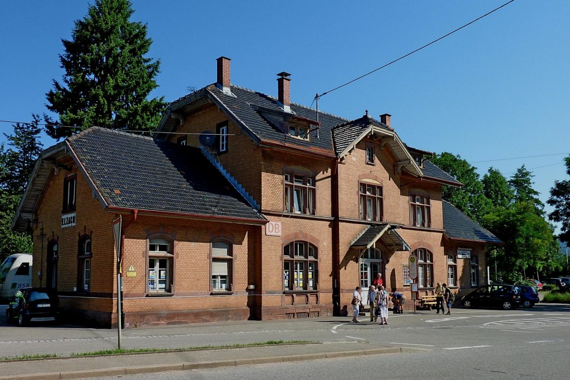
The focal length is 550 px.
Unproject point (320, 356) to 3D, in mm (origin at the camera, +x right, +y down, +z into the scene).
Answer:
(831, 3864, 12797)

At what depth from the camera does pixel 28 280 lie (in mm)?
36344

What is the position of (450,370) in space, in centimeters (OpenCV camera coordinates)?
(319, 349, 1066)

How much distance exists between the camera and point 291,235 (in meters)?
24.6

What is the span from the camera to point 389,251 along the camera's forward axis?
2912 cm

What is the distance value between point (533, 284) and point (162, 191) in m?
43.9

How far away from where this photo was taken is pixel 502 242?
127 ft

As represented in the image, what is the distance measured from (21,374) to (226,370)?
144 inches

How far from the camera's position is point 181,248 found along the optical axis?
21031mm

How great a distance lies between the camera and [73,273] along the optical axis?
22.0m

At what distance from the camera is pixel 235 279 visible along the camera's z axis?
22.8 meters

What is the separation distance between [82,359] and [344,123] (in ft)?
73.1

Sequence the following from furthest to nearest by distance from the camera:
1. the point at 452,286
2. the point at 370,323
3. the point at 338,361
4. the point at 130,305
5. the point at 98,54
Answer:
the point at 98,54
the point at 452,286
the point at 370,323
the point at 130,305
the point at 338,361

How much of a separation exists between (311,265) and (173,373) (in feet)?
50.7

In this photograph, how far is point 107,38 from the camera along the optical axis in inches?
1661

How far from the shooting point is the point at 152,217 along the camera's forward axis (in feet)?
66.4

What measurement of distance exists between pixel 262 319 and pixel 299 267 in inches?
128

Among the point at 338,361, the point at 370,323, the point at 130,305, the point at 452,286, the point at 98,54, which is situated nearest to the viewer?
the point at 338,361

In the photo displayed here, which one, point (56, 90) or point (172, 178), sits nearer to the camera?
point (172, 178)

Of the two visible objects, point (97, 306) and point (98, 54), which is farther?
point (98, 54)

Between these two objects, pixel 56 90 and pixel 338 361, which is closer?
pixel 338 361

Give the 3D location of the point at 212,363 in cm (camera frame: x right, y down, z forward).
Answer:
(-147, 354, 1130)

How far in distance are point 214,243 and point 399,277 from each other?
12071 mm
